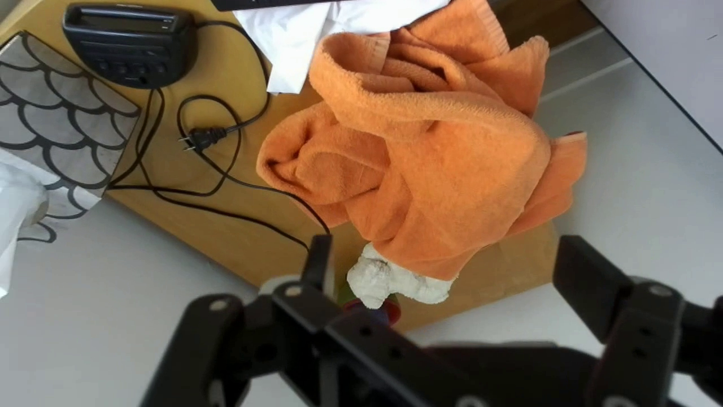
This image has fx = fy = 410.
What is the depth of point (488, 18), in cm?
38.4
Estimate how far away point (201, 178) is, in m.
0.525
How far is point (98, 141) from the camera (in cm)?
37.9
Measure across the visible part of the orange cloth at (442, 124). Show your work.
Actual size ~ 32.2 cm
Edges: (320, 215), (548, 48)
Apparent size = sqrt((548 - 320)**2 + (215 - 48)**2) = 283 px
